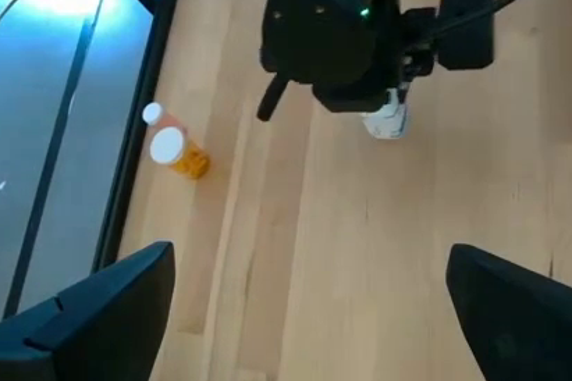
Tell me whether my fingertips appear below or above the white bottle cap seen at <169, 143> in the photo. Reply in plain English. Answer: The fingertips appear below the white bottle cap seen at <169, 143> in the photo.
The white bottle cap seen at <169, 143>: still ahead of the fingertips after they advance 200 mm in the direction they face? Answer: Yes.
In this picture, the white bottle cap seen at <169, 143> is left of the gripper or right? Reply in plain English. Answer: To grasp the white bottle cap seen at <169, 143>, the jaws have to slide left.
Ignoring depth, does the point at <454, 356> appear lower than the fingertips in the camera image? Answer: Yes.
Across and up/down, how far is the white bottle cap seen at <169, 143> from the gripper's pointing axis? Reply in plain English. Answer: The in-plane displacement from the gripper axis to the white bottle cap seen at <169, 143> amounts to 127 mm to the left and 69 mm down.
